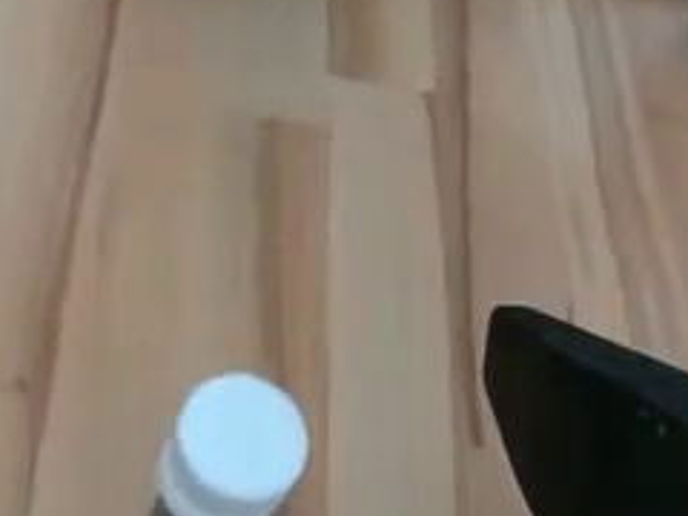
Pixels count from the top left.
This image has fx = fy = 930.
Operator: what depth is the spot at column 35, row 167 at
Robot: ~33.1 centimetres
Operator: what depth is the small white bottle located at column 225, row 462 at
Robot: ~23.3 centimetres
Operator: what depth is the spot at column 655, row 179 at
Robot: ~41.7 centimetres
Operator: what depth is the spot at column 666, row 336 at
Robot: ~37.8 centimetres
